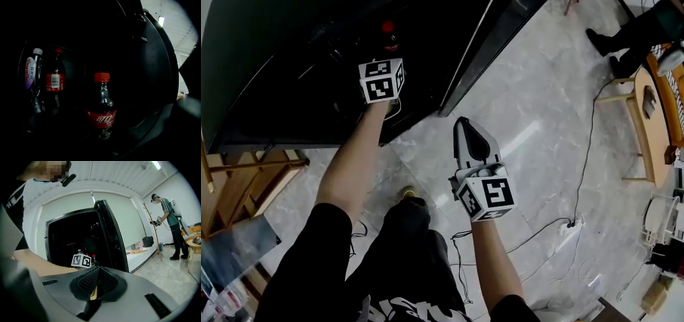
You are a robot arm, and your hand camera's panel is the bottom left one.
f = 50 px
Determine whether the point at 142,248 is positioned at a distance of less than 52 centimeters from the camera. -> No
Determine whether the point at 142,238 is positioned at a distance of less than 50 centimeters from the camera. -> No
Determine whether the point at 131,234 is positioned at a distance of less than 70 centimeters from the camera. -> No
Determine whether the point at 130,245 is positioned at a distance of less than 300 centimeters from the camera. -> Yes
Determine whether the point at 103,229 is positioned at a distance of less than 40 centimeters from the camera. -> Yes
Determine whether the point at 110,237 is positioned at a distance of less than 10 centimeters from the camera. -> No
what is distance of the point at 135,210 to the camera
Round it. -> 141 centimeters
